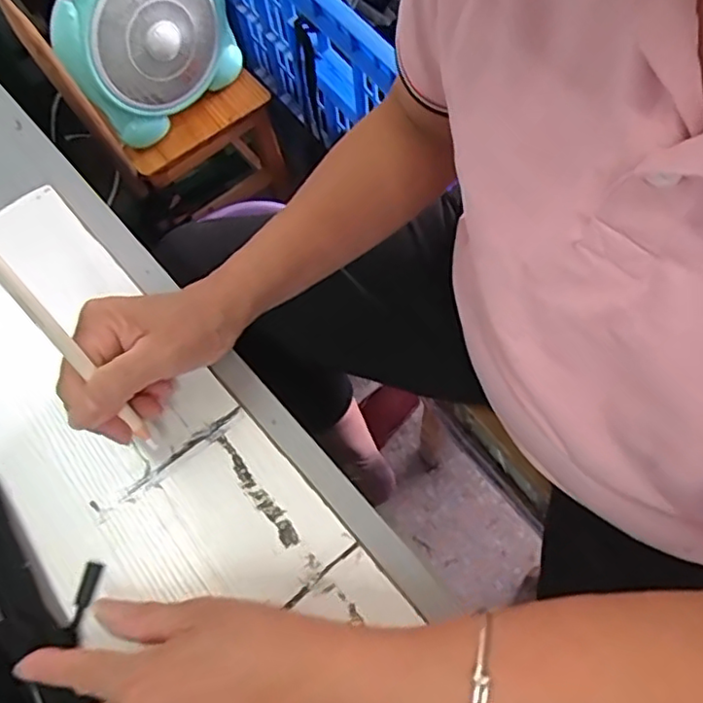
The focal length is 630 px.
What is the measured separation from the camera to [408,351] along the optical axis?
2.016 ft

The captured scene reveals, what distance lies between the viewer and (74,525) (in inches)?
15.40

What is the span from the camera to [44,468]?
15.95 inches

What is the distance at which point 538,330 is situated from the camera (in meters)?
0.330

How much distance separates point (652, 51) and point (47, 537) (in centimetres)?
39.3

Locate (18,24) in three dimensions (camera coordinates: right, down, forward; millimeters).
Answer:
(-347, -341, 645)

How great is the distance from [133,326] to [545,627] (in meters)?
0.267

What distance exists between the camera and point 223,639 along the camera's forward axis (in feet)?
1.020

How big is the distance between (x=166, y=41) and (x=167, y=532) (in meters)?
0.650

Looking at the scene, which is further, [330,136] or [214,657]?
[330,136]

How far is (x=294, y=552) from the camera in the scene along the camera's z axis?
1.248 feet

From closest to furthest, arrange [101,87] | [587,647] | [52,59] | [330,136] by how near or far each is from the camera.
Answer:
1. [587,647]
2. [52,59]
3. [101,87]
4. [330,136]

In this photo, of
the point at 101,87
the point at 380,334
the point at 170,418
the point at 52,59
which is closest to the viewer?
the point at 170,418

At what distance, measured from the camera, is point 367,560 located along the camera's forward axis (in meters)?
0.376

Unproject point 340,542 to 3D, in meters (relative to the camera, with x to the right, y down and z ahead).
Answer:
(-0.006, 0.112, 0.380)

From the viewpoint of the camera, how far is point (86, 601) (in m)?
0.375

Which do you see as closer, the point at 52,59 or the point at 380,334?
the point at 380,334

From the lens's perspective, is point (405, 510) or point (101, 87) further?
point (405, 510)

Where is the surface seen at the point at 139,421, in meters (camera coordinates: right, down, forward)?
(-0.124, 0.040, 0.375)

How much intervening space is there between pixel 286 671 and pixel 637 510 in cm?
23.3

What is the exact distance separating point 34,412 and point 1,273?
12.8 centimetres

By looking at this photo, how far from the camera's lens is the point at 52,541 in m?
0.386

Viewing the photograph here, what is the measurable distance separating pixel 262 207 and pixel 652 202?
2.813ft
